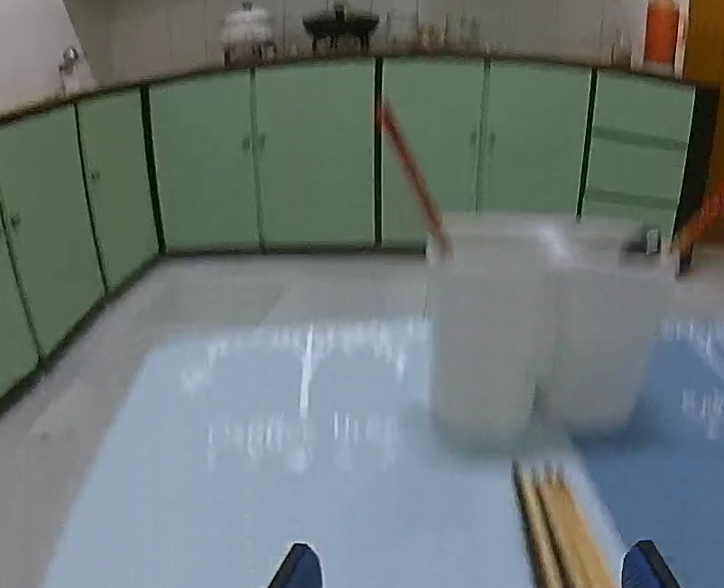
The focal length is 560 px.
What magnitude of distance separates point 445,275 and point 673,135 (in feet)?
5.955

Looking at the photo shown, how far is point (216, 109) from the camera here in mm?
1990

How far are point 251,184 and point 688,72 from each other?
74.88 inches

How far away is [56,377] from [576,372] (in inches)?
61.96

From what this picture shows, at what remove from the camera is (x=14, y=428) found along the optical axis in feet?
4.111

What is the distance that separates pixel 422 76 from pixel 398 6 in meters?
0.630

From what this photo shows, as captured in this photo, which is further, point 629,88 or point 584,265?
point 629,88

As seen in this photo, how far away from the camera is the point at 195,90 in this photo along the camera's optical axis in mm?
1970

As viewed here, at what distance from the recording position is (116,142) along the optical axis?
6.162 feet

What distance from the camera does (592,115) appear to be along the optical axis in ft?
5.680

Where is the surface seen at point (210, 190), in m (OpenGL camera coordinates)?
(-0.605, 0.424, -2.125)

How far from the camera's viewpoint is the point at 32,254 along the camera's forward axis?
1.448 metres

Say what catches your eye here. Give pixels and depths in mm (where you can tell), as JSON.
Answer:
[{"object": "light blue mat", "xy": [290, 513], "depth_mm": 287}, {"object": "reddish chopstick", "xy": [413, 171]}]

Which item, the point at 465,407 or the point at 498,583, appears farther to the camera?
the point at 465,407

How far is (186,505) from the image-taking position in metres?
0.297

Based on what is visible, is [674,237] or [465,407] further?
[674,237]

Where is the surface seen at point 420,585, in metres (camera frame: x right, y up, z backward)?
(0.024, -0.138, -0.237)

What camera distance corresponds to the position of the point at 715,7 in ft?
6.112
